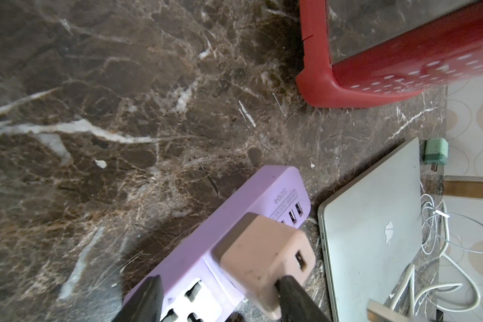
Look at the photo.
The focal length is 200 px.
- I'm teleoperating. How do I nudge the gripper in its own frame to get to the brownish adapter block located at (265,250)? Report lengths in meters. Tell me briefly.
- Looks like 0.024 meters right, 0.010 meters up and 0.012 meters forward.
- How much should the hand move in the plane perpendicular to the gripper's axis to point right at the purple plastic power strip located at (270,193)? Report lengths in meters. Tell me briefly.
- About 0.040 meters right and 0.008 meters up.
- Looking at this photo, what's the depth of the purple plastic power strip located at (270,193)? Report lengths in meters. Tell me briefly.
- About 0.151 meters from the camera.
